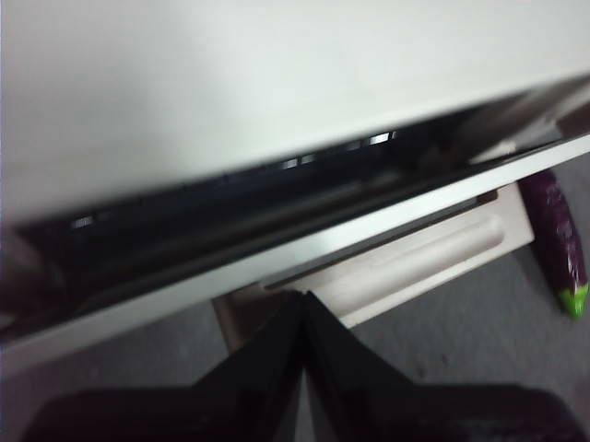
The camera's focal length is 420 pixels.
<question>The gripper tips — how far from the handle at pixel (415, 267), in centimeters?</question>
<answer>Approximately 6.3 cm.</answer>
